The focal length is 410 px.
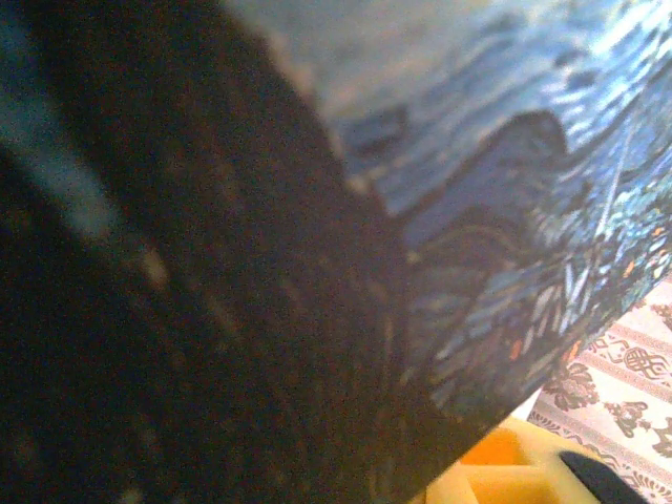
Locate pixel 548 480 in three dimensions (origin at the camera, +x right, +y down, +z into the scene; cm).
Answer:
(2.9, 3.1, 5.5)

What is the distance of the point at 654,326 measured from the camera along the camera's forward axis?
20.38 inches

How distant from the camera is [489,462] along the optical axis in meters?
0.06

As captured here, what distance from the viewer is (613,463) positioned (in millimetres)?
507

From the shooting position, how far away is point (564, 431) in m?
0.55

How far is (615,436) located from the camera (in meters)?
0.51

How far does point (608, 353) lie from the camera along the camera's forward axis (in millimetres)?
539

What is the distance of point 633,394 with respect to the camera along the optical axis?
513 millimetres

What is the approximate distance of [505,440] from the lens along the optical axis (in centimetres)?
6.4

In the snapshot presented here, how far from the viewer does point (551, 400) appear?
0.56 m
